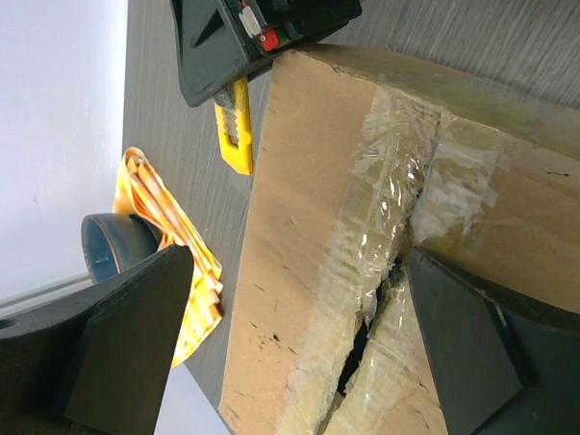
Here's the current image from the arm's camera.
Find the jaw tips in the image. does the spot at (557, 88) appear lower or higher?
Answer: In the image, the spot at (557, 88) appears higher than the jaw tips.
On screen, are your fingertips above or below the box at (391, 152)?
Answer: In the image, the fingertips are below the box at (391, 152).
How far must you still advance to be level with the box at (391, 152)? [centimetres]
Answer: I'd say 2.0 cm.
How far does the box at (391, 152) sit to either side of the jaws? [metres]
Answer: For the box at (391, 152): 0.033 m right.
